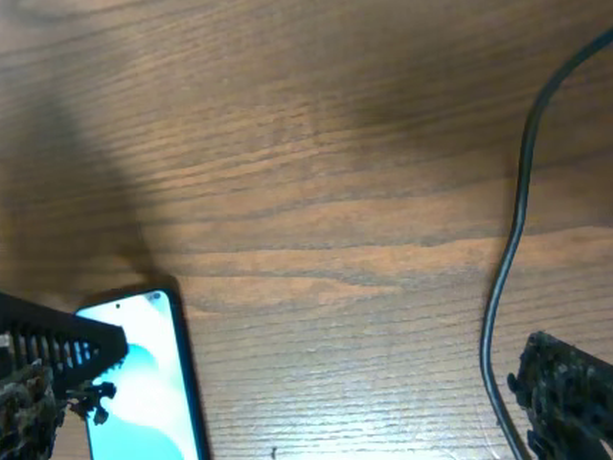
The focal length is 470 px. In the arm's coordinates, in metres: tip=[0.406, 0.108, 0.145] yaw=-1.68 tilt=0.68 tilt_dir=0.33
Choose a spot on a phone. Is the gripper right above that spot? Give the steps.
Phone: at (150, 445)
Where the gripper would land: (366, 342)
Error right in the image: about -0.122 m
Error up in the image: about -0.060 m
Image right, in the arm's axes = (cos(yaw), sin(yaw)) = (cos(-1.68), sin(-1.68)) = (-0.109, -0.994)
Image up, in the arm's axes = (-sin(yaw), cos(yaw)) = (0.994, -0.109)
Move = error right * image right + error up * image up = -0.122 * (-0.109, -0.994) + (-0.060) * (0.994, -0.109) = (-0.046, 0.128) m
Goal = tip + move = (0.406, 0.108) + (-0.046, 0.128) = (0.360, 0.236) m
Length of the move = sqrt((-0.046)^2 + 0.128^2) = 0.136 m
Lined up (within 0.02 m)? 0.136 >= 0.02, so no
